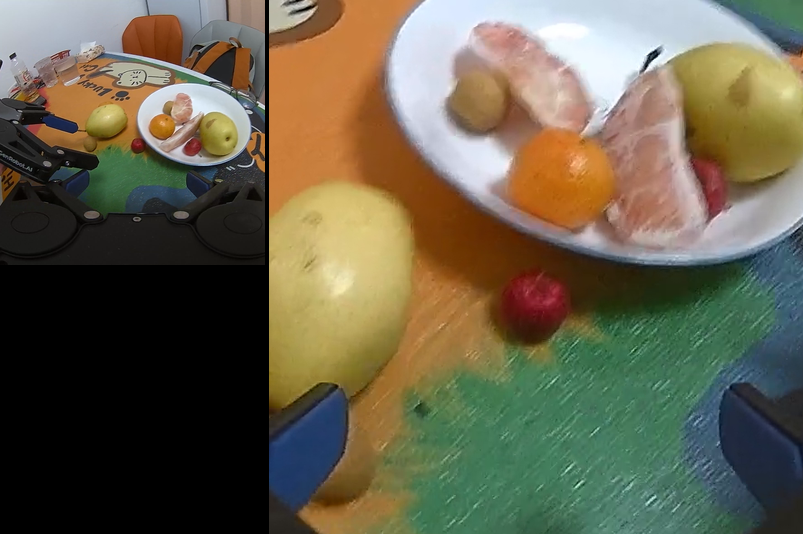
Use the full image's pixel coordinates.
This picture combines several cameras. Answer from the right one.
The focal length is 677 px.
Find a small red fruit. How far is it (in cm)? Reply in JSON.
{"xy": [534, 304], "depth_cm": 23.7}
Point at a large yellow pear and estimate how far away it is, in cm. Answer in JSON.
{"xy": [317, 291], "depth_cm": 18.3}
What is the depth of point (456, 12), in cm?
32.1
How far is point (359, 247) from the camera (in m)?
0.195
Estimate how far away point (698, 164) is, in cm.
27.8
